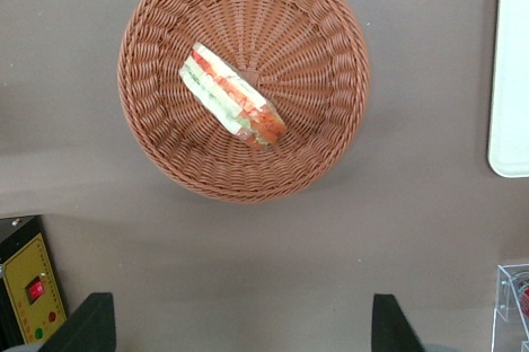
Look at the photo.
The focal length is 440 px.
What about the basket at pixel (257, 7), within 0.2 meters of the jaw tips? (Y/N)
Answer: N.
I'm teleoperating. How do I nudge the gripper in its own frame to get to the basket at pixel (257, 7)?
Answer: Left by 0.012 meters / up by 0.174 meters / forward by 0.399 meters.
